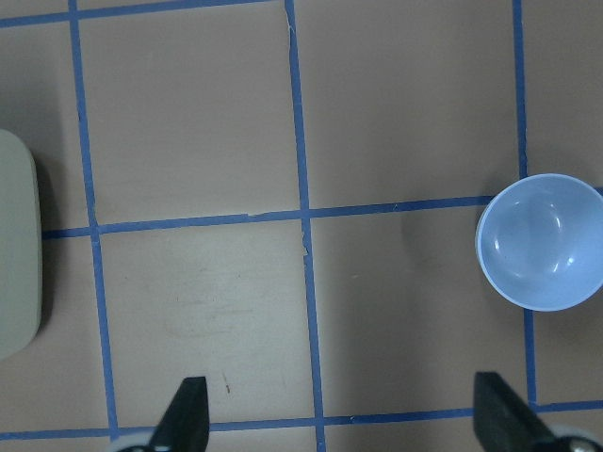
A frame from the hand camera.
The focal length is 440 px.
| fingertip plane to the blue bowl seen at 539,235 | 32 cm |
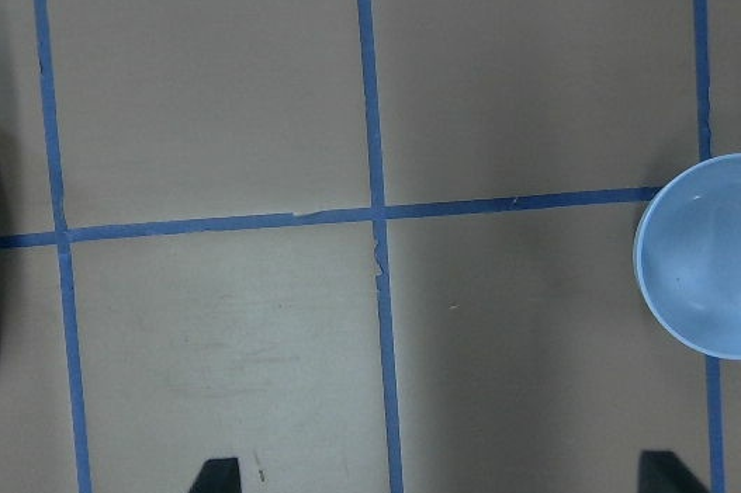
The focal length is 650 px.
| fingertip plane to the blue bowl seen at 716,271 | 31 cm |
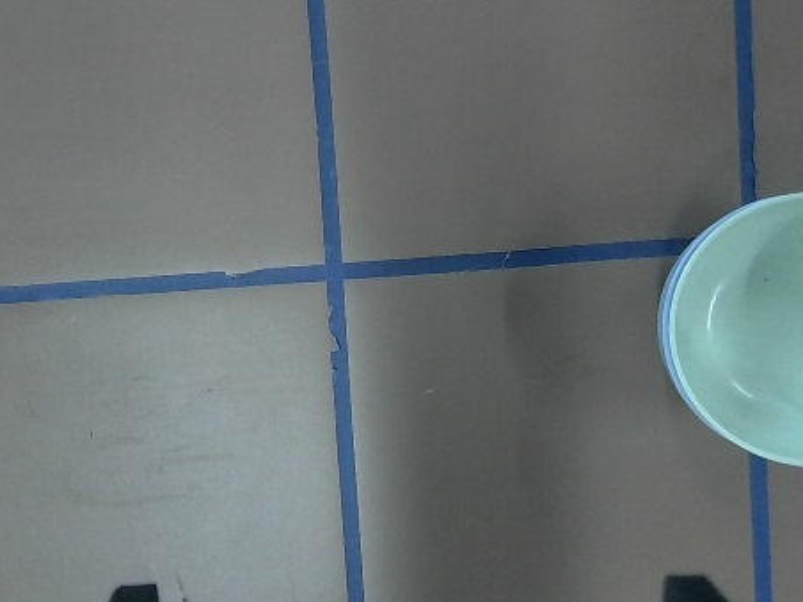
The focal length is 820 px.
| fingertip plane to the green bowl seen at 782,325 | 31 cm |
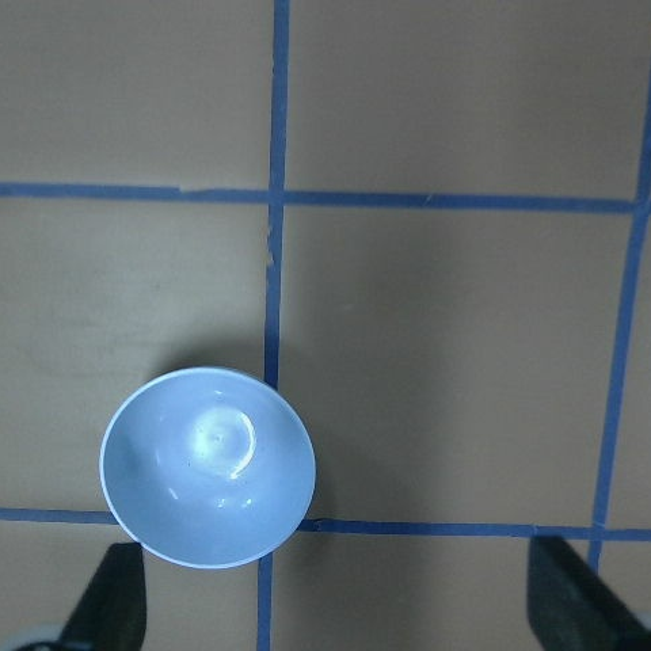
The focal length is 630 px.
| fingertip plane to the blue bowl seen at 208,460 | 29 cm |
